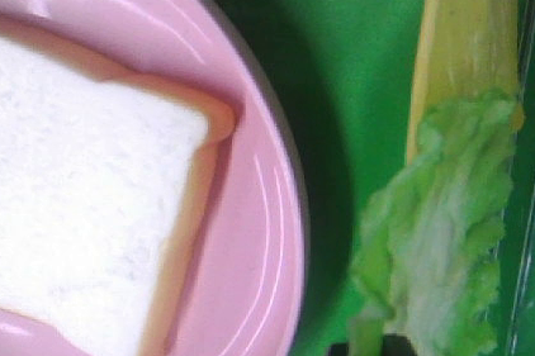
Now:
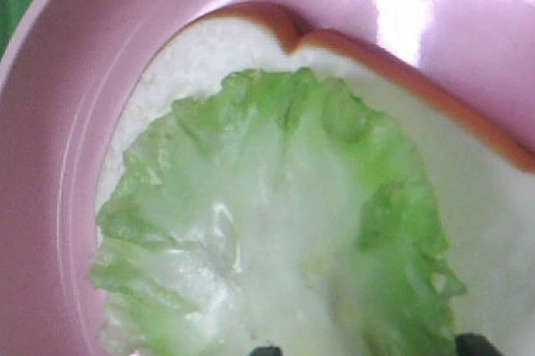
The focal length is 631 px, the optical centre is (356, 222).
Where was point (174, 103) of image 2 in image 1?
out of view
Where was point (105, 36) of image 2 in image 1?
out of view
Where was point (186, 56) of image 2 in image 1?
out of view
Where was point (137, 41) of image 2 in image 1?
out of view
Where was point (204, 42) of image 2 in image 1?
out of view
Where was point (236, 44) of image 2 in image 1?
out of view
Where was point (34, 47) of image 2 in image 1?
out of view
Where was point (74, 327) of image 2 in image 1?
out of view
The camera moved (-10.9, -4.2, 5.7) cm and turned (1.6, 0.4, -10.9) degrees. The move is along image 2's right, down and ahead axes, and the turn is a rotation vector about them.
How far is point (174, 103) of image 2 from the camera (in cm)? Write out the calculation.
In image 1: out of view, so can't triangulate
Depth: about 16.2 cm
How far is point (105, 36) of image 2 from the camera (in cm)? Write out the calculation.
In image 1: out of view, so can't triangulate
Depth: about 17.7 cm
